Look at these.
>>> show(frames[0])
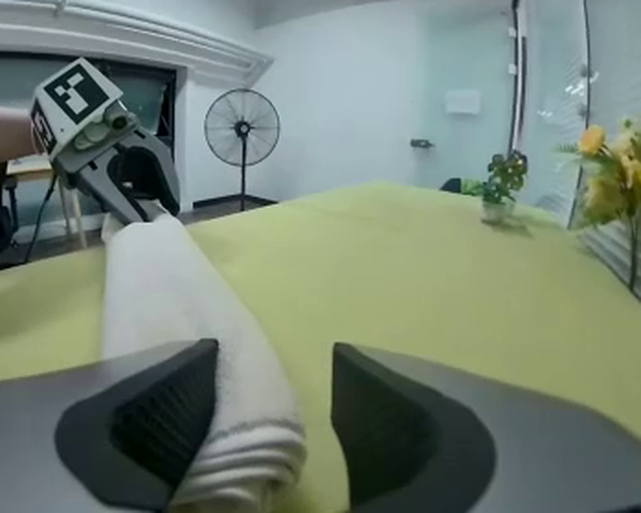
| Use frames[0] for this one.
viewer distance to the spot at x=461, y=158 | 2.33 metres |
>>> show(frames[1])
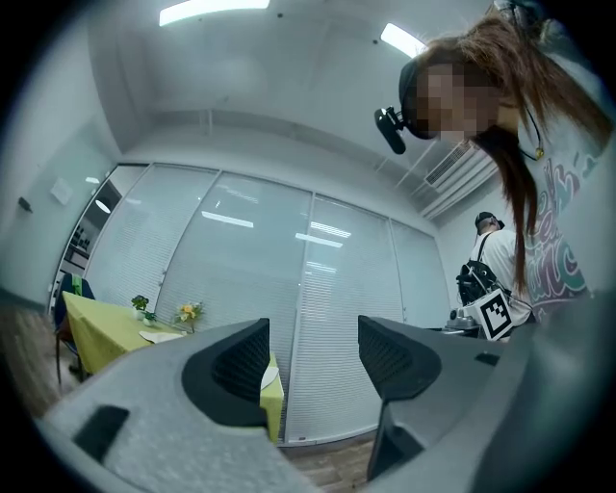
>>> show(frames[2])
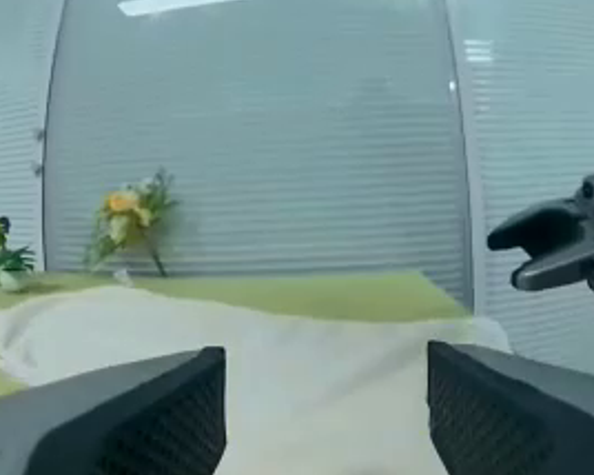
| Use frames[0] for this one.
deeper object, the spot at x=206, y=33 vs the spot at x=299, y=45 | the spot at x=299, y=45 |
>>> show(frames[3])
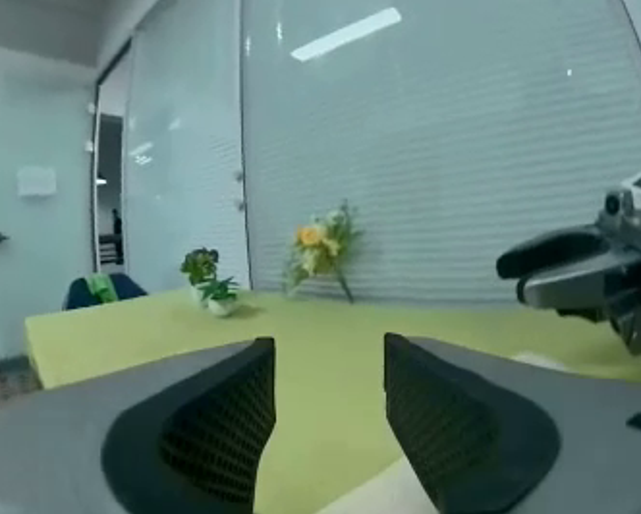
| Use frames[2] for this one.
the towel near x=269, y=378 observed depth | 0.29 metres |
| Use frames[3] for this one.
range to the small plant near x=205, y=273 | 0.77 metres |
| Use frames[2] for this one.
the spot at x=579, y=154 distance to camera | 0.64 metres |
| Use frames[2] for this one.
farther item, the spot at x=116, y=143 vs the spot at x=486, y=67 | the spot at x=116, y=143 |
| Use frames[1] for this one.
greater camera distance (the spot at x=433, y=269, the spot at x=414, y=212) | the spot at x=414, y=212 |
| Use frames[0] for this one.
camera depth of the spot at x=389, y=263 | 0.32 metres |
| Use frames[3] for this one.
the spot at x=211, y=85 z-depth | 0.95 metres |
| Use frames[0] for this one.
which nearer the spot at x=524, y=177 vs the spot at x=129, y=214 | the spot at x=129, y=214 |
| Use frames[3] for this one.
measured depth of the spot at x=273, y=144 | 0.81 metres |
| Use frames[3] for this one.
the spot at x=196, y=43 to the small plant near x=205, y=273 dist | 1.01 metres |
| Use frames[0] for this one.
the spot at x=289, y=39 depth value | 2.79 metres |
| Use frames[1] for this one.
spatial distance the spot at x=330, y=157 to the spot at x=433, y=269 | 2.31 metres |
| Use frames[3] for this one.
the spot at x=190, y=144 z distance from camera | 1.07 metres |
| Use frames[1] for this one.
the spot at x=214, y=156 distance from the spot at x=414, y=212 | 3.13 metres |
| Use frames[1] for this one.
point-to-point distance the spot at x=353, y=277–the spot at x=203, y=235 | 1.37 metres |
